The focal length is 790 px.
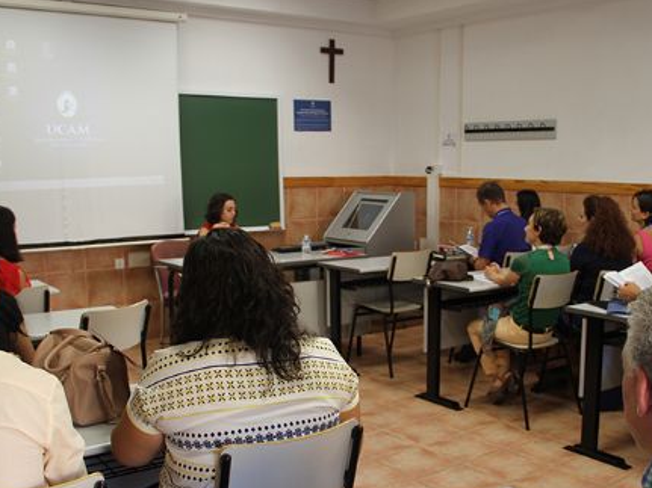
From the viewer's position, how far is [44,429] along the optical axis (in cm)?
177

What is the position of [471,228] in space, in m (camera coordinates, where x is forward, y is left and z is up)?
(7.16, -1.33, 0.14)

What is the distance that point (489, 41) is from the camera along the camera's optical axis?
7.03m

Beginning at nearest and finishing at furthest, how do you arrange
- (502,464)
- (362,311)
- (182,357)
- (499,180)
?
(182,357) < (502,464) < (362,311) < (499,180)

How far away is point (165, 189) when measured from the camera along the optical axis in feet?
22.3

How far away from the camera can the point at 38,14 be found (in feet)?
20.0

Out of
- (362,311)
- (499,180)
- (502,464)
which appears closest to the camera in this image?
(502,464)

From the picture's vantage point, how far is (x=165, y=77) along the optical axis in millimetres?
6700

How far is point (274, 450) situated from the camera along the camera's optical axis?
187 centimetres

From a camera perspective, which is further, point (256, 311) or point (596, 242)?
point (596, 242)

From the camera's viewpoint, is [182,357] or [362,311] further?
[362,311]

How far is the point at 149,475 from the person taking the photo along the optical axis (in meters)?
2.49

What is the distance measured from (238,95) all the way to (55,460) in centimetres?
564

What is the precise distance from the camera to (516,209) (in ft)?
22.4

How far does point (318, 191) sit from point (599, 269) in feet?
11.5

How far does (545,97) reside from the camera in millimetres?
6549

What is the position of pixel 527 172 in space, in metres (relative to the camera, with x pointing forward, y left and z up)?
(6.73, -1.73, 0.61)

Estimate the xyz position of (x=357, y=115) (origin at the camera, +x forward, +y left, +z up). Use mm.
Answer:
(7957, -323, 1289)

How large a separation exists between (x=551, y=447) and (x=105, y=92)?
438 centimetres

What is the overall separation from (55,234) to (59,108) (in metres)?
0.98

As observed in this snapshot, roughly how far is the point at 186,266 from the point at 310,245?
4776 millimetres

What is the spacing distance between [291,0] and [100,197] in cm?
236

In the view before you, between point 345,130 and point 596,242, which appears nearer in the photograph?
point 596,242
